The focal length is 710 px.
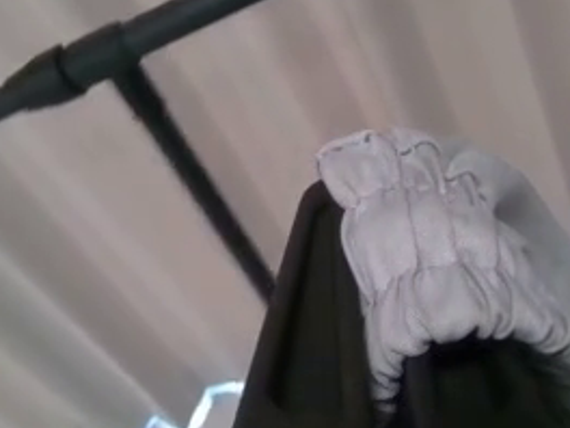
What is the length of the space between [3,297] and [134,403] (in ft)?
1.468

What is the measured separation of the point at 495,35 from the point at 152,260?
0.804m

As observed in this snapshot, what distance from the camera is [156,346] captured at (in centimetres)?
162.6

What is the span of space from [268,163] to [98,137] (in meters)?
0.321

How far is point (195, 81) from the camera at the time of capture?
4.055ft

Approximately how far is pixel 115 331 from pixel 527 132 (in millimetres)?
973

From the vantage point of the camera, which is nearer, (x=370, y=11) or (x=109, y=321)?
(x=370, y=11)

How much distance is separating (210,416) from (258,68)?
3.091 ft

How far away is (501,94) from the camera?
50.51 inches

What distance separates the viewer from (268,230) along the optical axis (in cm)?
143.1

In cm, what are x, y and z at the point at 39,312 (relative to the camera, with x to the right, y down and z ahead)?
(-51.8, 21.0, 149.8)

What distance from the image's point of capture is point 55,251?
1.427m

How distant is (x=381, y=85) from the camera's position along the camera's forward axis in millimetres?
1248

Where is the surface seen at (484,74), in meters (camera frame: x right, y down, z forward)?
(0.364, -0.252, 1.258)

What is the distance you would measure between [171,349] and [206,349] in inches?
3.15

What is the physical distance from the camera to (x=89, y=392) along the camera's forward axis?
5.514 ft

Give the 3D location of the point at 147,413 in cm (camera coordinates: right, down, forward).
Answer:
(-34.2, 50.4, 177.0)

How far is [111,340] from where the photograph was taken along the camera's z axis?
1595mm

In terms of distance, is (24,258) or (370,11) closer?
(370,11)

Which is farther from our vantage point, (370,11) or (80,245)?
(80,245)

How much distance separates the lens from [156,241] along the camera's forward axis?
1426mm
